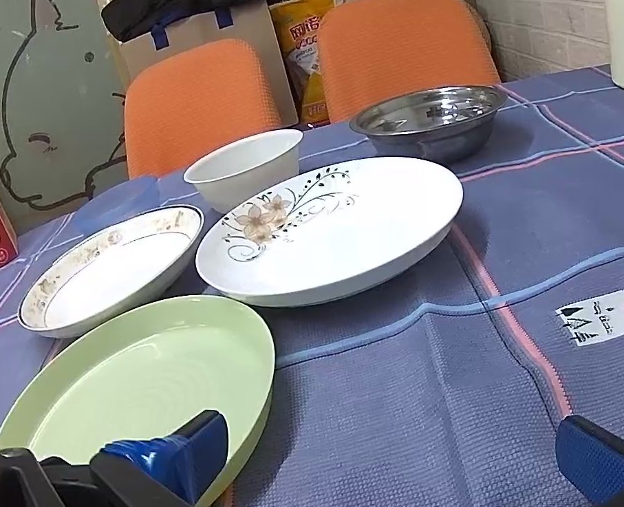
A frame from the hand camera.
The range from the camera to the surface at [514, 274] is 0.27 m.
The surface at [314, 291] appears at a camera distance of 0.26 m.
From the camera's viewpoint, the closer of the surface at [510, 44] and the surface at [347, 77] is the surface at [347, 77].
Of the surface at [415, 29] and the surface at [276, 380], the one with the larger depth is the surface at [415, 29].
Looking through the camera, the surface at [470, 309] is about 0.25 m away.
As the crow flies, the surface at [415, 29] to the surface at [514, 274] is 0.90 m.
